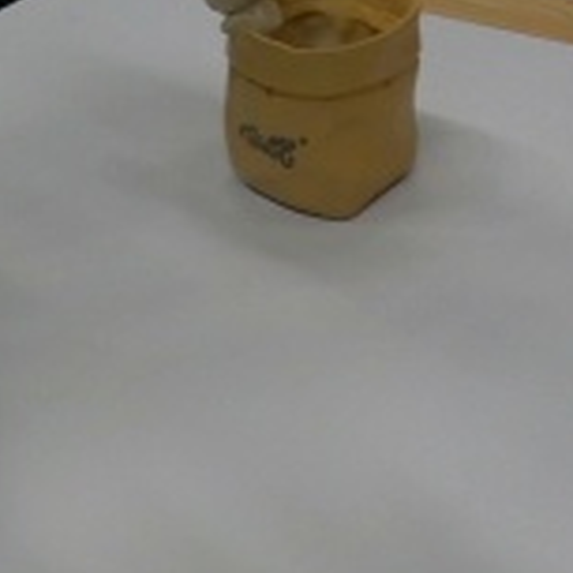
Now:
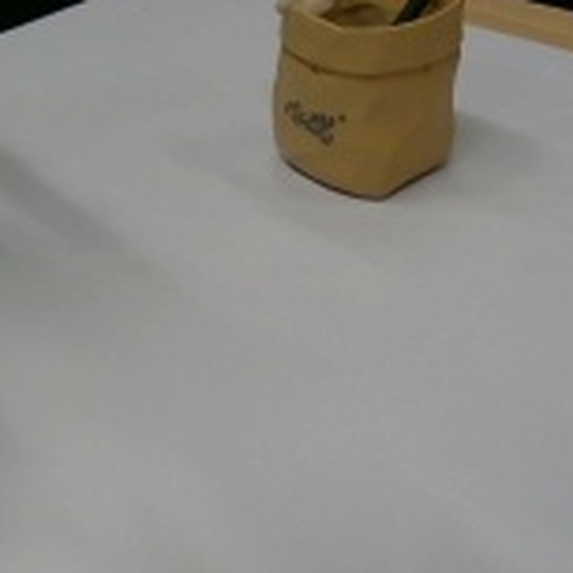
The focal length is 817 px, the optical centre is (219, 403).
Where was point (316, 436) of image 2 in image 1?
[320, 499]
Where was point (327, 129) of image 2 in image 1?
[287, 152]
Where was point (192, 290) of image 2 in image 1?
[165, 339]
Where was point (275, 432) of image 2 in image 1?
[276, 499]
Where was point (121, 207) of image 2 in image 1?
[76, 248]
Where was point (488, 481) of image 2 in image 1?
[505, 534]
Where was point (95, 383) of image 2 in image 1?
[77, 458]
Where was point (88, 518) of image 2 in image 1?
out of view
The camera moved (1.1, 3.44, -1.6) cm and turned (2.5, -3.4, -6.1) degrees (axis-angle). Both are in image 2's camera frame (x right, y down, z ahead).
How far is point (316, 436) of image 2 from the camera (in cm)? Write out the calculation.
Match in image 1: (320, 499)
Lens distortion: small
Without the rotation = (320, 499) rotated by (-2.5, 3.4, 6.1) degrees = (357, 549)
Parallax in y = 549 − 436 = 113 px
Pixels from centre = 549 − 403 = 146 px
Depth = (focal length × move down − pixels from centre × move ahead) ÷ parallax = (817 × 3.44 − 146 × (-1.6)) ÷ 113 = (2810.48 − (-233.6)) ÷ 113 = 3044.08 ÷ 113 = 26.9 cm
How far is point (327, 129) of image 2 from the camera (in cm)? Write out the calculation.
Match in image 1: (287, 152)
Lens distortion: small
Without the rotation = (287, 152) rotated by (-2.5, 3.4, 6.1) degrees = (359, 200)
Parallax in y = 200 − 129 = 71 px
Pixels from centre = 200 − 403 = -203 px
Depth = (focal length × move down − pixels from centre × move ahead) ÷ parallax = (817 × 3.44 − (-203) × (-1.6)) ÷ 71 = (2810.48 − 324.8) ÷ 71 = 2485.68 ÷ 71 = 35.0 cm
